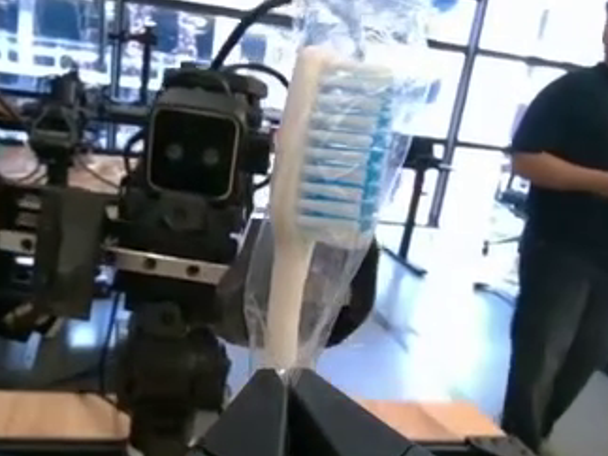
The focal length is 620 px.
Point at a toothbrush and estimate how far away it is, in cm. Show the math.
Location: (336, 132)
Edges: (272, 203), (375, 221)
Apparent size = √((375 − 272)² + (221 − 203)²) = 105 px
True size ≈ 1.8 cm
Depth = focal length × true size / apparent size = 620 × 1.8 / 105 = 10.6 cm
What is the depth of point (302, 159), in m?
0.108
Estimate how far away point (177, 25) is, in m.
3.766
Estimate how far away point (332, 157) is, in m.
0.107
